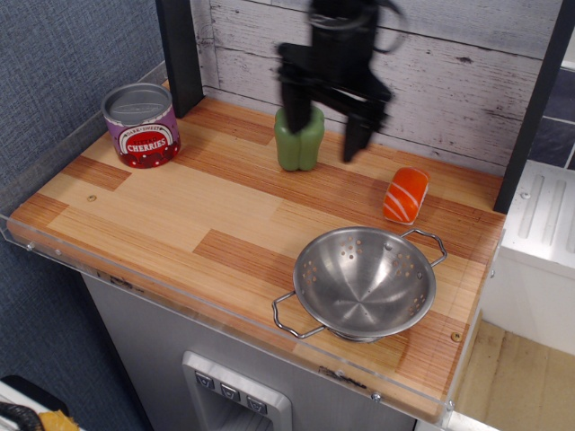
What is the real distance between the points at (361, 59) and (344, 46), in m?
0.033
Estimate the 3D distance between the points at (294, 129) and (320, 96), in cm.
4.5
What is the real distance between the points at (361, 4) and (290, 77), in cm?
8.7
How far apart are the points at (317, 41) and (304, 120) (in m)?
0.092
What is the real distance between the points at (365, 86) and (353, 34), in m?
0.037
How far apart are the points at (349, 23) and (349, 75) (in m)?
0.045
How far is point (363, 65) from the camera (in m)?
0.402
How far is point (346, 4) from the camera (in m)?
0.342
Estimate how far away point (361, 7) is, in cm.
36.3
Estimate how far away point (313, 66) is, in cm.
39.2
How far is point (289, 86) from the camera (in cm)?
41.7
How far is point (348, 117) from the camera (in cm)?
39.4
